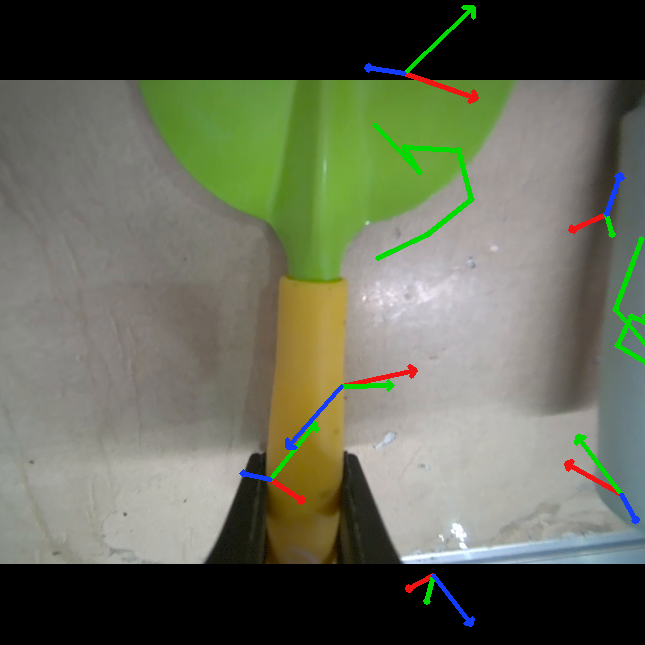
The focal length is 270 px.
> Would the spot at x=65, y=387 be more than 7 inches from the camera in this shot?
no
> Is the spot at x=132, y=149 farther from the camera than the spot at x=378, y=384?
no
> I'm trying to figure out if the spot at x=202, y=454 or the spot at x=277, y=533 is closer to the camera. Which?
the spot at x=277, y=533
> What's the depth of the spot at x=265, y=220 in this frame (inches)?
2.6 inches
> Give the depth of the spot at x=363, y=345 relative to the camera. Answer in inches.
3.4 inches
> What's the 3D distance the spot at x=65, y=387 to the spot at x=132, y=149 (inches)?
2.8 inches
